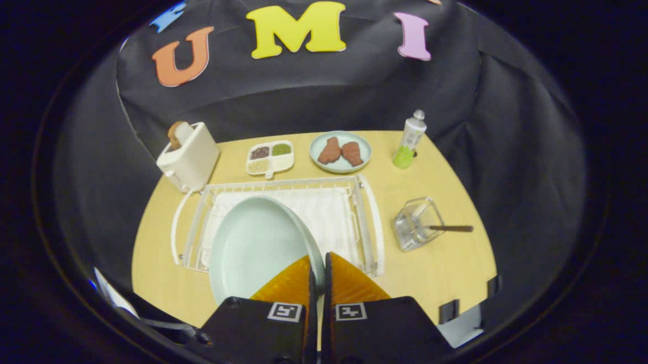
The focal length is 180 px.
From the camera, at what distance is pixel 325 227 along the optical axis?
405 mm

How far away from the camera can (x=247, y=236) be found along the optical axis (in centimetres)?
21.2

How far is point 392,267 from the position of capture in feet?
1.102

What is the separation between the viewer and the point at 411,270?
32.5 cm

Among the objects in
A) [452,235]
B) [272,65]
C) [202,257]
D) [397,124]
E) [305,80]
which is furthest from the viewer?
[397,124]

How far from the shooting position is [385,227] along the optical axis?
1.345ft

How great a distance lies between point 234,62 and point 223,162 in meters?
0.457

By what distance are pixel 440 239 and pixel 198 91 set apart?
1.044m

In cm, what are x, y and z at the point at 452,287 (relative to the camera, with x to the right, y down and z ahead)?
(31.6, 29.6, 26.7)

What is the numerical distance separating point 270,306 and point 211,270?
0.628ft

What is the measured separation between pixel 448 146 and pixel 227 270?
1.185 meters

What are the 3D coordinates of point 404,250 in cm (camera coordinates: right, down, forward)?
(18.4, 17.8, 35.0)

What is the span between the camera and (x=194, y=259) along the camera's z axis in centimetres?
32.9

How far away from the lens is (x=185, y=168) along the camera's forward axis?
404mm

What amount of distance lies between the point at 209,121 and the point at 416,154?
0.894 m

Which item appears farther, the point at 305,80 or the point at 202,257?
the point at 305,80

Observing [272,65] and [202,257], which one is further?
[272,65]

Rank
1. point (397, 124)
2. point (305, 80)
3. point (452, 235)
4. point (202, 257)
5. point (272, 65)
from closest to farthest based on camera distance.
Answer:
1. point (202, 257)
2. point (452, 235)
3. point (272, 65)
4. point (305, 80)
5. point (397, 124)

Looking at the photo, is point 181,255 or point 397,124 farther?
point 397,124

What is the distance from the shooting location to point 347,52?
19.15 inches

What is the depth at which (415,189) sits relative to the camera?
0.486 metres

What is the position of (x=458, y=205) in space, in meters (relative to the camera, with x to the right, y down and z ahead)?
(0.417, 0.083, 0.434)

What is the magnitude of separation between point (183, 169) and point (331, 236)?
471 millimetres
